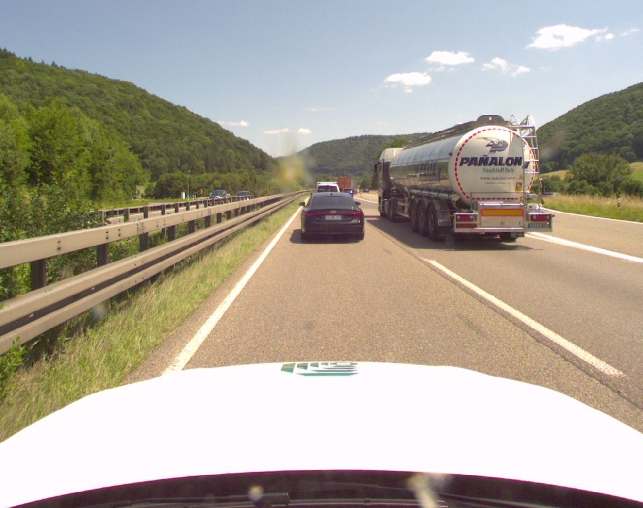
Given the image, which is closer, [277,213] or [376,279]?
[376,279]

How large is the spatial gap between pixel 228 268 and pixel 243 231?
5.37 metres

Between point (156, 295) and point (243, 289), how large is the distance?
1636 mm

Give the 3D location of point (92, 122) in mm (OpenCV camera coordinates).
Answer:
(-29204, -16467, 57728)

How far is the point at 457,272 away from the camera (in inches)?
332

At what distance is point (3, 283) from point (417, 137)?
17139 millimetres

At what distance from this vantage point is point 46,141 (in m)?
44.5

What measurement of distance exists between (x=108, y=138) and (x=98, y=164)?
35.7 ft

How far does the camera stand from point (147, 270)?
20.1ft

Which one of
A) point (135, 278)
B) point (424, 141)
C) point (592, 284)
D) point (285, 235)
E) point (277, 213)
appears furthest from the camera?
point (277, 213)

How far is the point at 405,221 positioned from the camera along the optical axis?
2081 cm

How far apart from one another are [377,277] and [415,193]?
9.98 meters

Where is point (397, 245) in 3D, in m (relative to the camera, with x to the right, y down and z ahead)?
(1.96, -0.26, 12.37)

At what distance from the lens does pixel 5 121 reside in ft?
132

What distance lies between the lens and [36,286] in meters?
4.38

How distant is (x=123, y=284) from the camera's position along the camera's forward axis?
17.4 feet

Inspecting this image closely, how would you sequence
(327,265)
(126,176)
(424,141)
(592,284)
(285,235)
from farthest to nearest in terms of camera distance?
(126,176) > (424,141) > (285,235) > (327,265) > (592,284)

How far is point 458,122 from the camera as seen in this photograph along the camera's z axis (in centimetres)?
1392

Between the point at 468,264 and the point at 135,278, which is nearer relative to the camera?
the point at 135,278

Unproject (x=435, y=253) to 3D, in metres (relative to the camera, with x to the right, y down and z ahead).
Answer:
(2.58, -0.06, 10.86)

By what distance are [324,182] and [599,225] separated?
1524 centimetres

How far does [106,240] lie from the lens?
5384 mm
